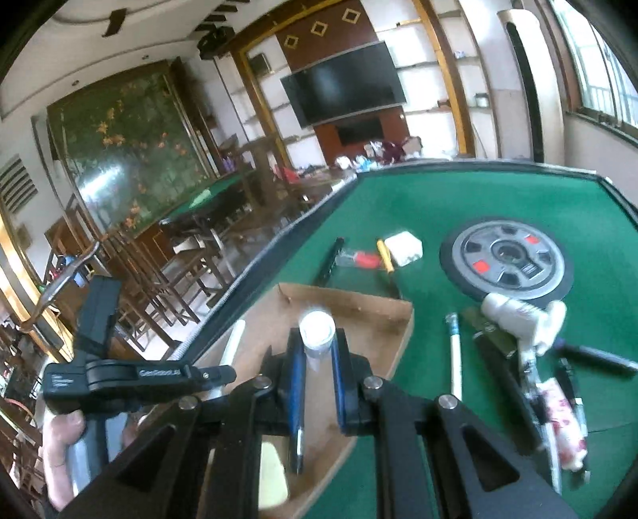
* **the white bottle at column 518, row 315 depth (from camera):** 15.8 cm
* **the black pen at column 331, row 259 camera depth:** 38.0 cm
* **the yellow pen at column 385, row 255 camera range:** 32.4 cm
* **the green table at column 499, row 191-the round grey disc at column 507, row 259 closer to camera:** The round grey disc
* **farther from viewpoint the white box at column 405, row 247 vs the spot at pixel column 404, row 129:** The spot at pixel column 404, row 129
